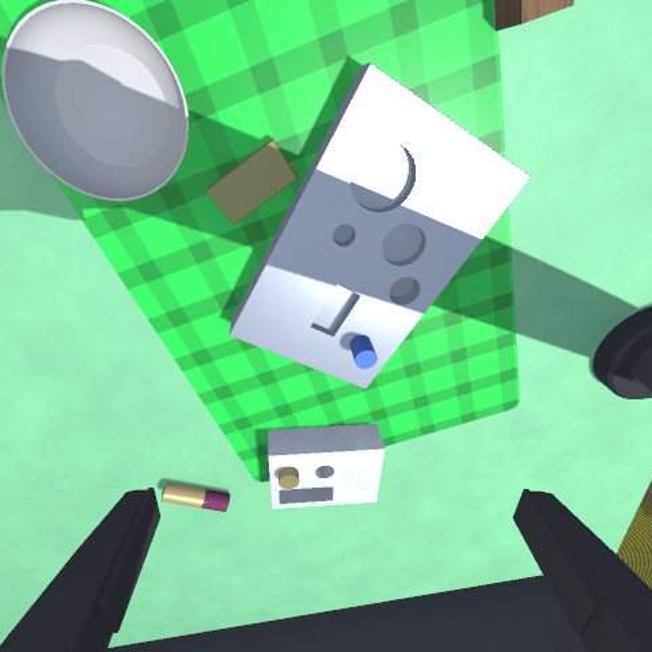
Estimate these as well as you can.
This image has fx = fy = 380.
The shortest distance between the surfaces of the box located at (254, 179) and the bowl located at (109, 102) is 22 mm.
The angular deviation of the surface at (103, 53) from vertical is 90°.
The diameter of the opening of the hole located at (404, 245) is 29 mm.
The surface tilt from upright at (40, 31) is 31°.
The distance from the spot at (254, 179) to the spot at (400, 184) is 90 mm.
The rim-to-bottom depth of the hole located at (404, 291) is 13 mm.
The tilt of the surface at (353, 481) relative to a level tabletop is 0°.
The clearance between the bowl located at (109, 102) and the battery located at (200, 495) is 278 mm.
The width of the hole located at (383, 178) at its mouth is 40 mm.
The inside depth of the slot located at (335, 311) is 9 mm.
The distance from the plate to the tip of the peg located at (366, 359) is 21 mm.
